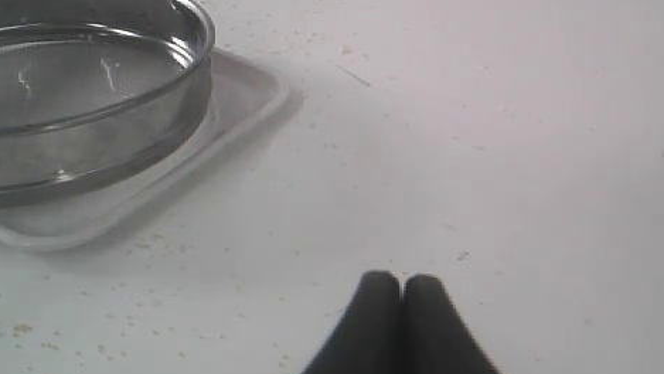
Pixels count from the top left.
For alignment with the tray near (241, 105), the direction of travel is left.
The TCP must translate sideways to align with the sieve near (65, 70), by 21.7 centimetres to the left.
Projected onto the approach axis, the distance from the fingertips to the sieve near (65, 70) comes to 35.2 centimetres.
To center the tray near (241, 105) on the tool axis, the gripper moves 10.1 centimetres to the left and 6.8 centimetres down.
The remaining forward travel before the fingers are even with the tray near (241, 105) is 33.7 centimetres.
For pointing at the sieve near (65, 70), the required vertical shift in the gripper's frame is down.
